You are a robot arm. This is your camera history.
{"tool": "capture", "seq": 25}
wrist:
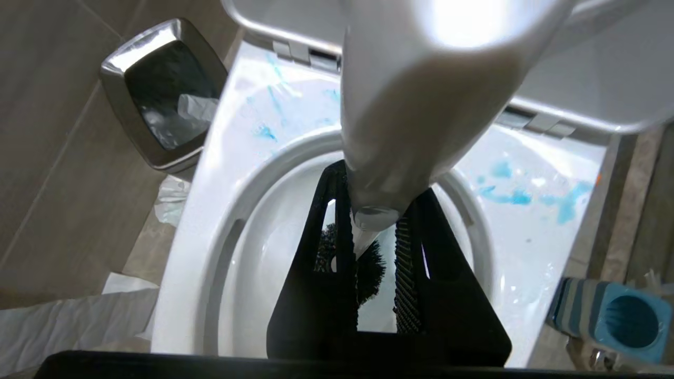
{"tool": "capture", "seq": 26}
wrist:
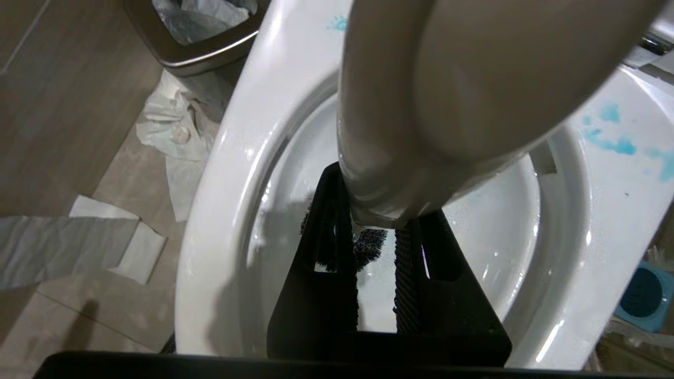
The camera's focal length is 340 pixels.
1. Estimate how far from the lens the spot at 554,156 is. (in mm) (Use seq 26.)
Around 331 mm.
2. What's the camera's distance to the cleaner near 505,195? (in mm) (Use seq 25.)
Around 344 mm.
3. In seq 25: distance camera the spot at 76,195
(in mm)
Around 607 mm.
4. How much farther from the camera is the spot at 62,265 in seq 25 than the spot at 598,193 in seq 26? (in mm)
342 mm.
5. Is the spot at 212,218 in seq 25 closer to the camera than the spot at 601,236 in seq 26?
No.
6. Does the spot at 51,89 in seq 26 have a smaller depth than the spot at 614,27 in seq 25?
No.
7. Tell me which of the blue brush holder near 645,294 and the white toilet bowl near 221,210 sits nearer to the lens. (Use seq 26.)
The white toilet bowl.
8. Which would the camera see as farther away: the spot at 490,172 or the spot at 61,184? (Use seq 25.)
The spot at 61,184.
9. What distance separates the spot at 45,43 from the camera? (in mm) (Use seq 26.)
Around 448 mm.
